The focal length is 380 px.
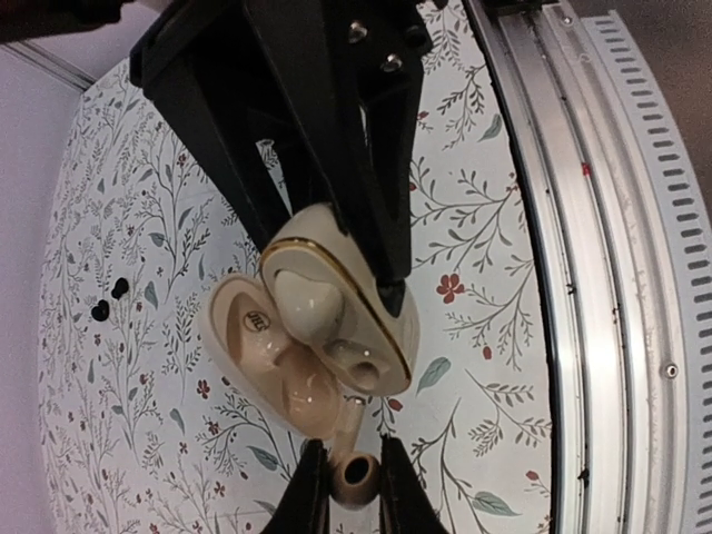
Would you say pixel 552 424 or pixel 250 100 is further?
pixel 552 424

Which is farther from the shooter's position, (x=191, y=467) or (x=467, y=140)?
(x=191, y=467)

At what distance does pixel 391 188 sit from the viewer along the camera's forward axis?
0.338 feet

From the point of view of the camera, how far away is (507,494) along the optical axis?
0.652ft

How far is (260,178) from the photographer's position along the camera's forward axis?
0.324 ft

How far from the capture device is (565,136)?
0.229 m

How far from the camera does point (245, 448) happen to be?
10.99 inches

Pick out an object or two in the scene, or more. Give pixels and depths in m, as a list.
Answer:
- beige earbud [356, 478]: 0.073 m

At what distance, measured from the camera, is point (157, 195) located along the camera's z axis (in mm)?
388

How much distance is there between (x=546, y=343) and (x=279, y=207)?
0.630 feet

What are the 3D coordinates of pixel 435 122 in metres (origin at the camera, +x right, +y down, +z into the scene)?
(0.063, -0.106, 0.271)

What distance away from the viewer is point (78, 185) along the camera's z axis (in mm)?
494

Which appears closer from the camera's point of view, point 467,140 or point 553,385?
point 553,385

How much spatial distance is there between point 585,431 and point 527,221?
142mm

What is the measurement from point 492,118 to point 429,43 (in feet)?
0.531

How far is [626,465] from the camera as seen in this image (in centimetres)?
17.2

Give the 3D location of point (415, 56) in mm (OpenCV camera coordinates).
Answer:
(21, -68, 112)

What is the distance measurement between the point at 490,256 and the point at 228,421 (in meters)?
0.244
